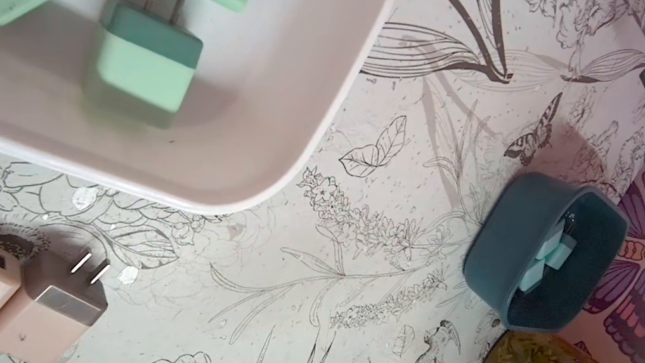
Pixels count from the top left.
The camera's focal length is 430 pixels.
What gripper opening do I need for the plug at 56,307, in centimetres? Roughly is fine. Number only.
4
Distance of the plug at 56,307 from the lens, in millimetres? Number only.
215
